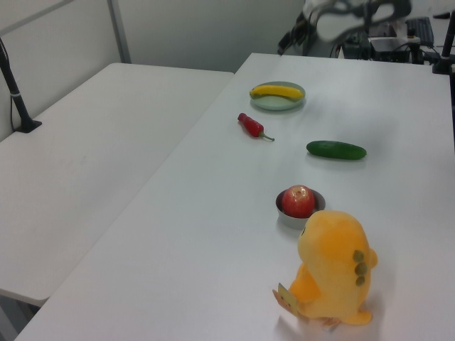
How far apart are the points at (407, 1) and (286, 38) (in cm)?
41.2
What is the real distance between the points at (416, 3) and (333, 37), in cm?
21.6
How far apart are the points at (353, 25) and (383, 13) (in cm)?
8.0
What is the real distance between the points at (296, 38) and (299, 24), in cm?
5.4
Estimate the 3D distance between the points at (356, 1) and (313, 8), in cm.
12.7
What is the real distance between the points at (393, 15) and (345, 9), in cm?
12.6
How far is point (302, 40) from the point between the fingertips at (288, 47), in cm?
5.1
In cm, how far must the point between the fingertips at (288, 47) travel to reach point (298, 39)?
8.6
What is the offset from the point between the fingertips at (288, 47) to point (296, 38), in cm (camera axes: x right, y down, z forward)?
1.2, -0.5, -8.5
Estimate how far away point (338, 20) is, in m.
1.099
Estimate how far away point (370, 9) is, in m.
1.038
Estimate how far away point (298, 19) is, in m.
1.306
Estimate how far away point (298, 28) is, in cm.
131.8
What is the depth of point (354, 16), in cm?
107.1
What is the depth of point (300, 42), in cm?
144.7
